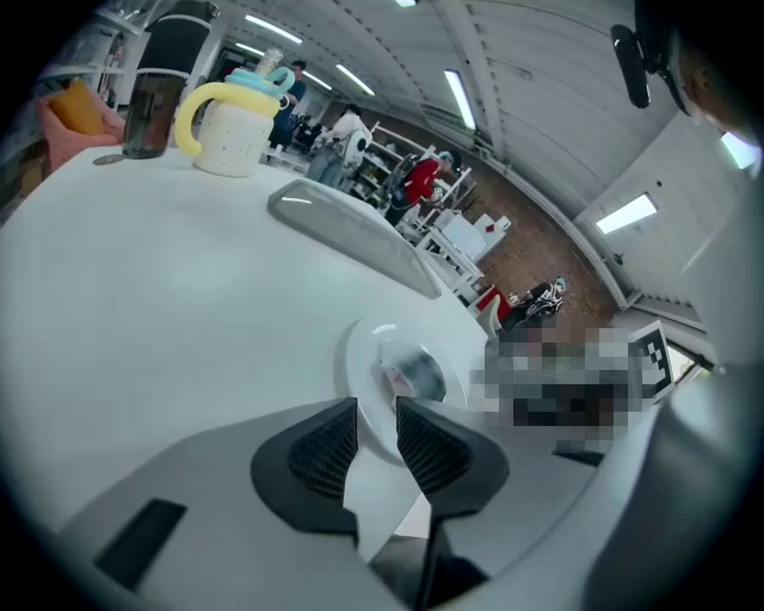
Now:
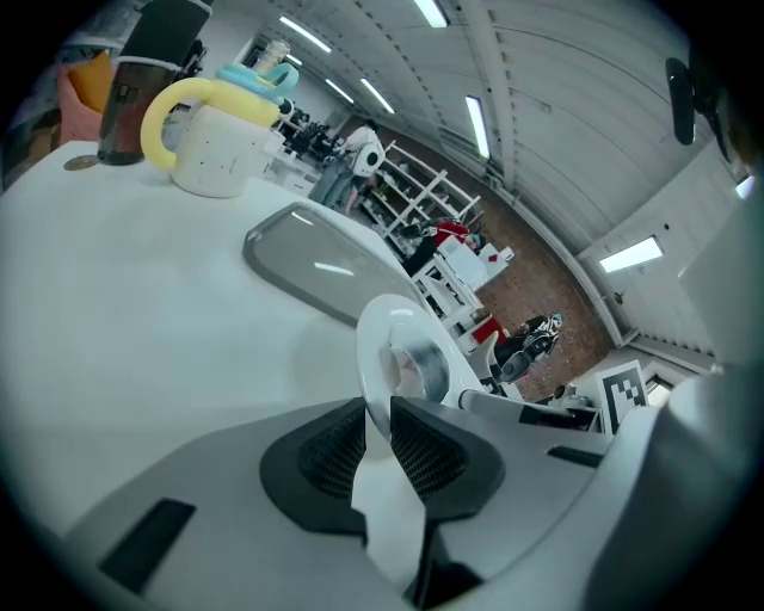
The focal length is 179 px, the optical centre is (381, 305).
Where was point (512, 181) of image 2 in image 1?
[502, 150]
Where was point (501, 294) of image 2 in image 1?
[502, 264]
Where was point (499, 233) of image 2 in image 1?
[494, 203]
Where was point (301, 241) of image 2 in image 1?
[310, 206]
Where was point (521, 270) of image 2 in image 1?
[519, 238]
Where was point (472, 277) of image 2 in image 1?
[469, 246]
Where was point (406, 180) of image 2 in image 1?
[395, 160]
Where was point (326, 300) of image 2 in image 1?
[337, 243]
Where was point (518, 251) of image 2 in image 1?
[515, 219]
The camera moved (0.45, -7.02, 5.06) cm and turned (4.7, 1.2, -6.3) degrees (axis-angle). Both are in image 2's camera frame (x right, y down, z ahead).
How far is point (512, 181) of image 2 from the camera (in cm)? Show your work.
Same point in image 1: (502, 150)
Lens distortion: too large to triangulate
Estimated depth ≈ 251.8 cm
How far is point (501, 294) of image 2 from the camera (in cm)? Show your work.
Same point in image 1: (502, 264)
Lens distortion: too large to triangulate
Estimated depth ≈ 314.8 cm
